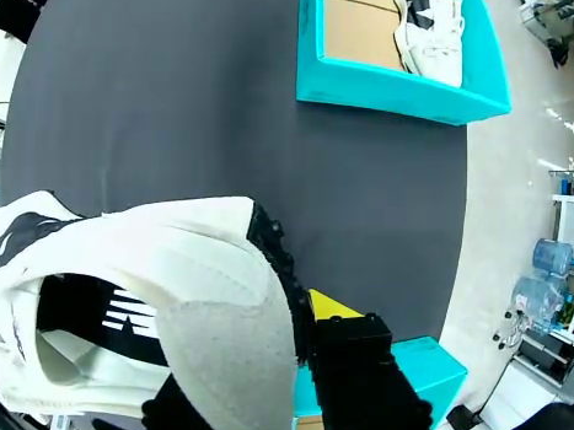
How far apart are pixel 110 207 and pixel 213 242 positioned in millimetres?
358

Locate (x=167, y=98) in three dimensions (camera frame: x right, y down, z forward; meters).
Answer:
(-0.179, -0.170, 0.328)

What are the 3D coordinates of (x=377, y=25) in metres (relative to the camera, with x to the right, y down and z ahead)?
(0.159, -0.326, 0.339)

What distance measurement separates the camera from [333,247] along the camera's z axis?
15.00 inches

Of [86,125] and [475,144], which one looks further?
[475,144]

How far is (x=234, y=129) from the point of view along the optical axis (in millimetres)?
345

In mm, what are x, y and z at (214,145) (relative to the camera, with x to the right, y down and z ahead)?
(-103, -97, 345)

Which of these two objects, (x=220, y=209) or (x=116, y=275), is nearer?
(x=116, y=275)

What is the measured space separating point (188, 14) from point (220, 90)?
168 mm

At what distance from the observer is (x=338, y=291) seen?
15.41 inches

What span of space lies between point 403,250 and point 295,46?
0.371 metres

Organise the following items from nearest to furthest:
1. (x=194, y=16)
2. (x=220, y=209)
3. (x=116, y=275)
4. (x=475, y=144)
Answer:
1. (x=116, y=275)
2. (x=220, y=209)
3. (x=194, y=16)
4. (x=475, y=144)

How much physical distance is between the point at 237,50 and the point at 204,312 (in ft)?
1.262

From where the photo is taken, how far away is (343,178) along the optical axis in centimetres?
36.9

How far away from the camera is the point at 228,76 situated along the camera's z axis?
1.095ft

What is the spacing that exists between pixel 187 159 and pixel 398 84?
294mm

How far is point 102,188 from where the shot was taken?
33.3cm

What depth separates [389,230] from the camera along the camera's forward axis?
0.388m

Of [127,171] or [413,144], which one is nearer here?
[127,171]

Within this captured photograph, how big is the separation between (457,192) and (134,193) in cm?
54.3

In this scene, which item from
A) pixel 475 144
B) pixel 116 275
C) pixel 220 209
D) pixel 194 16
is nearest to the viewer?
pixel 116 275

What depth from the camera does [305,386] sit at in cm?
31.9

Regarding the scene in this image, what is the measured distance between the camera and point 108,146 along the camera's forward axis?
0.326 meters
